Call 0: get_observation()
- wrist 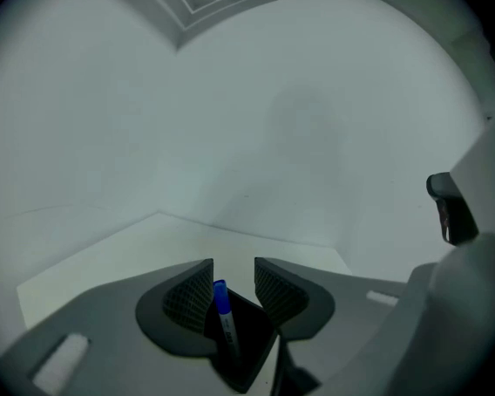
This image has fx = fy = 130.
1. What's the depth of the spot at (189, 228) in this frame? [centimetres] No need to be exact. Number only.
48
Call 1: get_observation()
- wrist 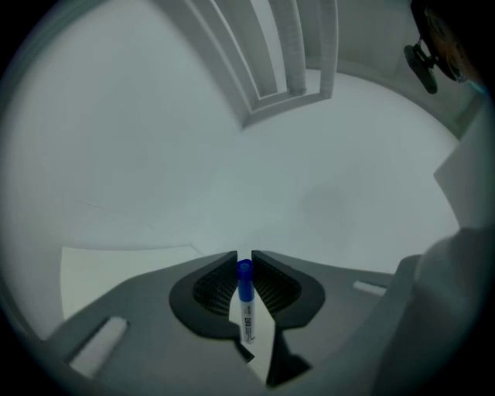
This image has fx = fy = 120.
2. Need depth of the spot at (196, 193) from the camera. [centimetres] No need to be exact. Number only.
59
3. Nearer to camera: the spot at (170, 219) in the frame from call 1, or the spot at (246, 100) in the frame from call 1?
spot at (170, 219) in the frame from call 1
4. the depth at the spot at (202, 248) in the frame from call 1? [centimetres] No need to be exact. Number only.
60
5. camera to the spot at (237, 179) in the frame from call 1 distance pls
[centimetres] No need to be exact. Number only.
64
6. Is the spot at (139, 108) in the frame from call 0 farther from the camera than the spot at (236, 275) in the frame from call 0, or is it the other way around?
spot at (139, 108) in the frame from call 0
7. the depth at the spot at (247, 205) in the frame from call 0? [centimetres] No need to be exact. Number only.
49
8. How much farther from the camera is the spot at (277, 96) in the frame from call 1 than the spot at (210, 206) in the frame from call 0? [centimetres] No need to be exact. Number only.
23
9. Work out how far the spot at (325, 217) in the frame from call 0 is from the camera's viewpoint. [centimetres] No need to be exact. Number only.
46
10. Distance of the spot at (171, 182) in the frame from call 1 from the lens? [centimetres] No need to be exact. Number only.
44
